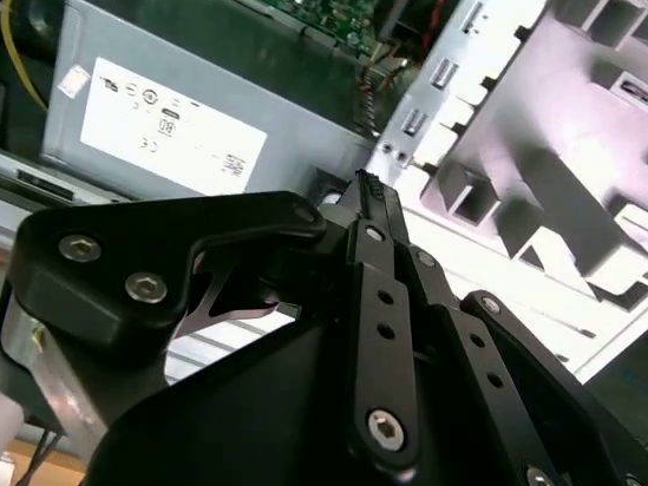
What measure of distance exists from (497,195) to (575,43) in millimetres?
117

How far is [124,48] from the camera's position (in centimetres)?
19.5

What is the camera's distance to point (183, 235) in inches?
3.58

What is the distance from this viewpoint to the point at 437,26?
0.578ft

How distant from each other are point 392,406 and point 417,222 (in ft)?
1.144

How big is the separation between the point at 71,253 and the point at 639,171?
1.357 ft

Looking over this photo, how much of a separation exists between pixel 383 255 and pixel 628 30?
0.270 m

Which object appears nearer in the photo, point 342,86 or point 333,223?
point 333,223

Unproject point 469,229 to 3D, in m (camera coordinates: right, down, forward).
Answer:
(0.128, -0.012, 0.409)

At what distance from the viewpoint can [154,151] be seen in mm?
220

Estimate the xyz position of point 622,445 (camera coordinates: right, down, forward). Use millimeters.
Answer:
(57, 39, 88)

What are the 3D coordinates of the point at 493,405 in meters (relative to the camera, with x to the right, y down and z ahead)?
(0.028, 0.027, 0.078)

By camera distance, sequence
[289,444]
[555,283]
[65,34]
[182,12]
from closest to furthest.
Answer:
1. [289,444]
2. [65,34]
3. [182,12]
4. [555,283]

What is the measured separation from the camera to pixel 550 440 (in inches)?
3.82

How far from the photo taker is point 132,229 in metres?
0.086

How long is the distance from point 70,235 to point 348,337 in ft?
0.165

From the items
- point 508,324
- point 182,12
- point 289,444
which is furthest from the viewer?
point 182,12

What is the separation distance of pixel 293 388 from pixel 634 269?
24.7 centimetres

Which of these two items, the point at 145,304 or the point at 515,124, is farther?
the point at 515,124

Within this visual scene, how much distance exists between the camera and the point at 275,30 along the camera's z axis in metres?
0.302

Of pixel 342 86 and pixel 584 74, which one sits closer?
pixel 342 86

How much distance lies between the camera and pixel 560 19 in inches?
11.99

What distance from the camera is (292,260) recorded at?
4.44 inches
